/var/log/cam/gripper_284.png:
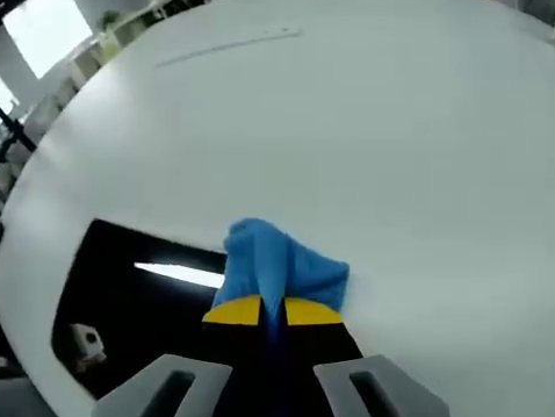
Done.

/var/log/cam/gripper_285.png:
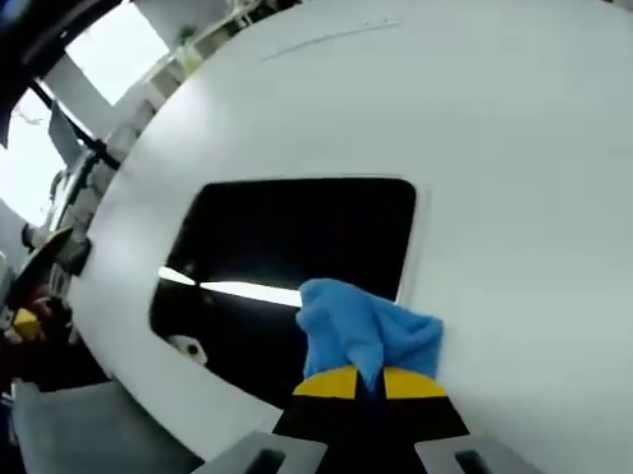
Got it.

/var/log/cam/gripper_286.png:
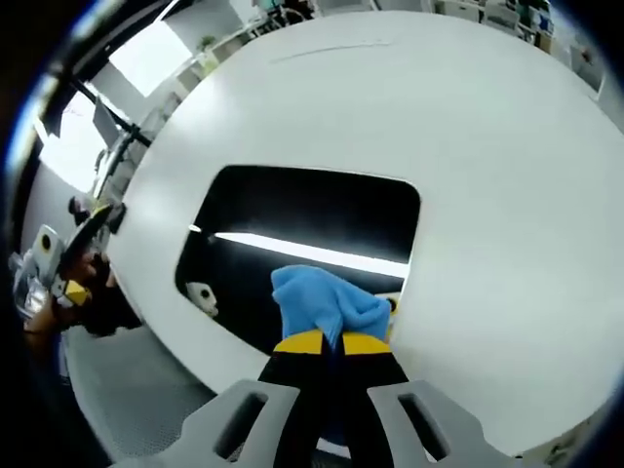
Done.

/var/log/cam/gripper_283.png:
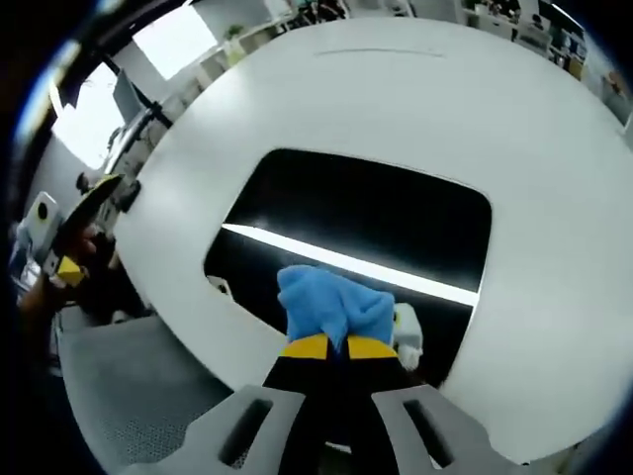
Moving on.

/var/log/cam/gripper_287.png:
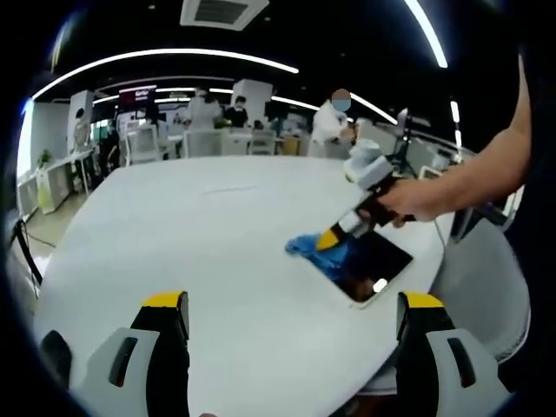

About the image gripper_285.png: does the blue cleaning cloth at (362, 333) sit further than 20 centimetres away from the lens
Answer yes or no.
no
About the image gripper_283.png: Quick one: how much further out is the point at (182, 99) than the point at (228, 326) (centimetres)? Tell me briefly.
Around 246.4 centimetres, I think.
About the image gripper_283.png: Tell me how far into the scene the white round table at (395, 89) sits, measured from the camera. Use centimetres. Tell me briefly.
21.4 centimetres.
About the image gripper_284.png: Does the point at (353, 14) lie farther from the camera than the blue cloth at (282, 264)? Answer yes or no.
yes
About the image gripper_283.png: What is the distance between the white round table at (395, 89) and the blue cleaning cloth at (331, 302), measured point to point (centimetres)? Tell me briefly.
They're about 27.4 centimetres apart.
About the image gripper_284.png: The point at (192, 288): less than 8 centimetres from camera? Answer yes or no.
no
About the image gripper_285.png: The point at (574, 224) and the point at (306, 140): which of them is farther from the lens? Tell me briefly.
The point at (306, 140) is further away.
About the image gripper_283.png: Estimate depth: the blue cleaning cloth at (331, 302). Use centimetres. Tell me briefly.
Its depth is about 11.0 centimetres.
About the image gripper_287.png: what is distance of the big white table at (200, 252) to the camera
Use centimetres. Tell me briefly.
The depth is 30.2 centimetres.
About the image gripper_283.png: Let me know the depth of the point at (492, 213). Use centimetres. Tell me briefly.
Close to 12.4 centimetres.
